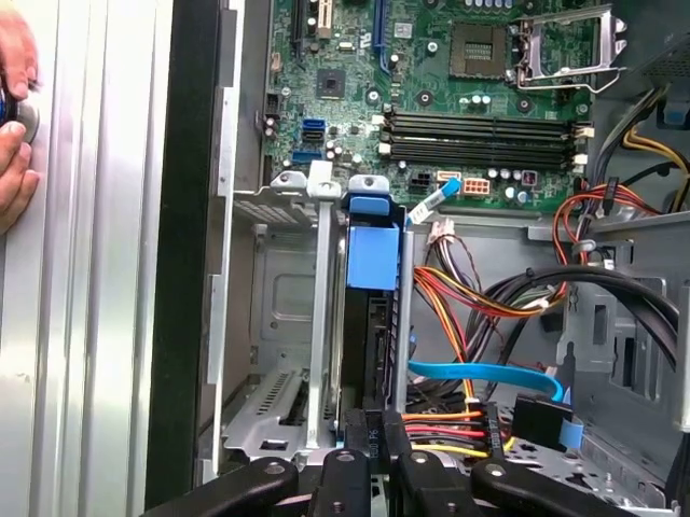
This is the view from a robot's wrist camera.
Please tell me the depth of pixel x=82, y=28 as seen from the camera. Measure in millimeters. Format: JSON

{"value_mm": 341}

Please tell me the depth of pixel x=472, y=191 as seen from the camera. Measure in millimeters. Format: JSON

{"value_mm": 309}

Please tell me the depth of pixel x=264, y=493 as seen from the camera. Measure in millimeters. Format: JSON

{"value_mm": 96}

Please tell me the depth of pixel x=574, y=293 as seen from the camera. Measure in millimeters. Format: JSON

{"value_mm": 277}

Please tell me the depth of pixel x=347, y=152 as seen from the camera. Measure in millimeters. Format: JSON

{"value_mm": 320}

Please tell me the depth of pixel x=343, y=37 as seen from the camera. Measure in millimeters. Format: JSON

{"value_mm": 320}

